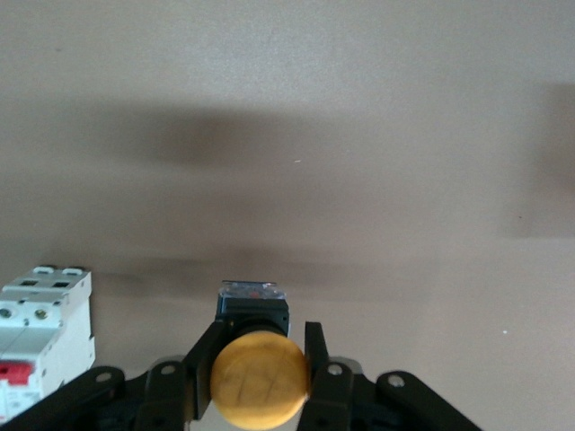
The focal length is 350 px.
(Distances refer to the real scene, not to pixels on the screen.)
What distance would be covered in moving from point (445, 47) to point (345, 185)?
105 mm

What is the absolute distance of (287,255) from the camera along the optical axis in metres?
0.246

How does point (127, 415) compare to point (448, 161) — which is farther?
point (448, 161)

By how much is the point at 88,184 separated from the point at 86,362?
0.123 metres

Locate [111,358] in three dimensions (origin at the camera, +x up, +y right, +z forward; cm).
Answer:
(-10.4, -13.1, 25.3)

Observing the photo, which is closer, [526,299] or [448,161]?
[448,161]

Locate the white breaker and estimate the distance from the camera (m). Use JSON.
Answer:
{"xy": [39, 334], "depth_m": 0.187}

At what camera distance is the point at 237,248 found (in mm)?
239

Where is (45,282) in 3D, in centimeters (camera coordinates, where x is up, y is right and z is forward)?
(-3.9, -14.6, 20.6)

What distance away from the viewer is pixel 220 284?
246mm

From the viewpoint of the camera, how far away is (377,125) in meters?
0.225

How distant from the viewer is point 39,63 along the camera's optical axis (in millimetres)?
188

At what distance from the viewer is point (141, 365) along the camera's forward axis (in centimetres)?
25.9

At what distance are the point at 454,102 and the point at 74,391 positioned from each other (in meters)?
0.248

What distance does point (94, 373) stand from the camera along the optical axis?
0.111m

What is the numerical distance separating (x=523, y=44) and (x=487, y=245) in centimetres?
14.1

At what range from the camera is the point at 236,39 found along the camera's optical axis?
0.198 meters

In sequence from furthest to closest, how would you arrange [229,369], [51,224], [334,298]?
[334,298] → [51,224] → [229,369]
